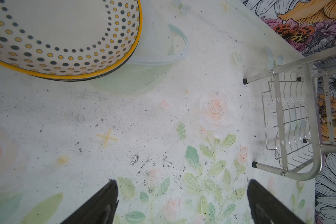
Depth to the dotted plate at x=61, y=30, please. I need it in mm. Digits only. 186
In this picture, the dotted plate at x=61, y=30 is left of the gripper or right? left
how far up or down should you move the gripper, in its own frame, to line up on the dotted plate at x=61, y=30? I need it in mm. up 101
